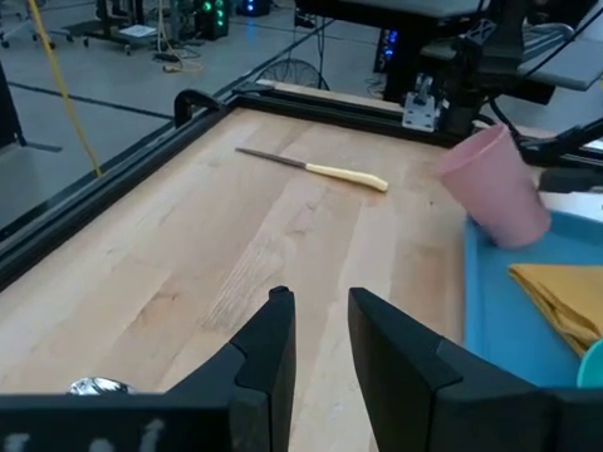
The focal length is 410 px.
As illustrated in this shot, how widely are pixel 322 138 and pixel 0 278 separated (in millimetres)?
457

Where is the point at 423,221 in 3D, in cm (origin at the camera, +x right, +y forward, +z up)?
(13.9, 47.2, 0.5)

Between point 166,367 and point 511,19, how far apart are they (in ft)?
1.910

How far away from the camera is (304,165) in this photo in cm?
54.6

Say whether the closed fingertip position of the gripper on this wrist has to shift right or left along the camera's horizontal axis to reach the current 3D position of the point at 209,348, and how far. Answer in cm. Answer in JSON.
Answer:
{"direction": "left", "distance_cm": 7.3}

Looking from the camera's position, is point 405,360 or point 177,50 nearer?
point 405,360

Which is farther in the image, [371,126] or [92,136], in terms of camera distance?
[92,136]

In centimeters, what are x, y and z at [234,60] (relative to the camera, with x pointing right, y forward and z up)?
(-66.9, 399.7, 163.1)

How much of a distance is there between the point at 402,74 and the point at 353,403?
2.946 ft

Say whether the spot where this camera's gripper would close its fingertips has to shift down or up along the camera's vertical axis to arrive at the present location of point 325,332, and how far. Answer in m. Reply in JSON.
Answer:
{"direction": "down", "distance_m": 0.064}

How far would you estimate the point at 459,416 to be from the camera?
5.3 cm

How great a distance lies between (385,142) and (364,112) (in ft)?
0.304

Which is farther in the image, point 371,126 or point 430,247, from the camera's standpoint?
point 371,126

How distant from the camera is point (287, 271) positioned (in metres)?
0.377

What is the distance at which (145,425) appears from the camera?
0.115 ft

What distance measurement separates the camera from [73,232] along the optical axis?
1.253ft

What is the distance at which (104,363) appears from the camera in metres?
0.277

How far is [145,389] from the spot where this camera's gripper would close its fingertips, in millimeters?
210

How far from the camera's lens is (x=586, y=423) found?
1.44 inches

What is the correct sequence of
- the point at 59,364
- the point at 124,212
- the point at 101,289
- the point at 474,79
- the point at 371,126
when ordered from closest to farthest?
1. the point at 59,364
2. the point at 101,289
3. the point at 124,212
4. the point at 474,79
5. the point at 371,126

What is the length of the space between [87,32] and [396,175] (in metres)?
4.408

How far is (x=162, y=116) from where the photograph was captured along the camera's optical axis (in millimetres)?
2759

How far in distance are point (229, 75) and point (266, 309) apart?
379.2 centimetres

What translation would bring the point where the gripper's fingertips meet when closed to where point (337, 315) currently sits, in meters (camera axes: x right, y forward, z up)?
(0.025, 0.230, -0.055)

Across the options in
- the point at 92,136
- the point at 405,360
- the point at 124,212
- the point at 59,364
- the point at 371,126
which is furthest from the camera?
the point at 92,136

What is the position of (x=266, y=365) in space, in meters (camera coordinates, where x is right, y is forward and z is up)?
(-0.006, 0.065, -0.023)

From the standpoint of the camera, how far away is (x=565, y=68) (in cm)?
93.3
